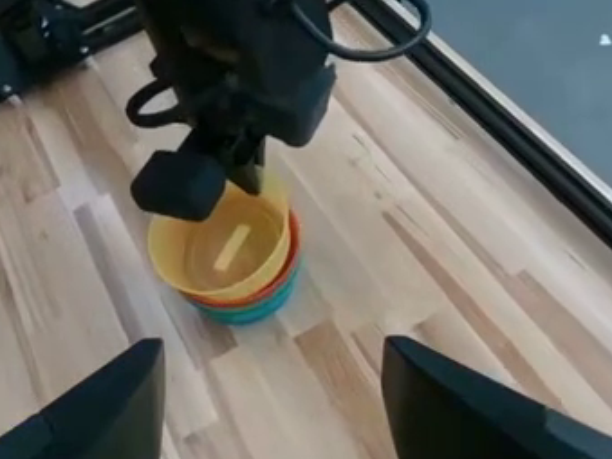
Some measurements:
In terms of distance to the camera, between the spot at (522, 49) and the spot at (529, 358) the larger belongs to the spot at (522, 49).
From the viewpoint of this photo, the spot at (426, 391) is 88 mm away.
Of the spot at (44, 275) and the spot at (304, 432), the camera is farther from the spot at (44, 275).
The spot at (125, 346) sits 528 mm from the camera.
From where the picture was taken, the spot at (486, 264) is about 547 mm away.
